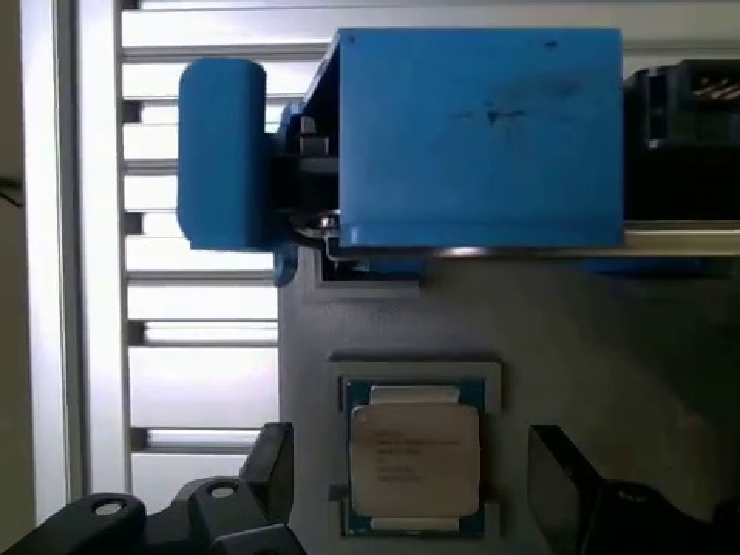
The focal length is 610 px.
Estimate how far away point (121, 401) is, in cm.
22.0
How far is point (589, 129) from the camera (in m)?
0.053
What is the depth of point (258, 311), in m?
0.216
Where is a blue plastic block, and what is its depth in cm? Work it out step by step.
Location: (224, 144)
Opposite edges: (224, 59), (224, 249)
Size in the image = 249 - 59 = 190 px
True size ~ 1.5 cm
Distance from the camera = focal length * true size / size in the image = 610 * 1.5 / 190 = 4.8 cm
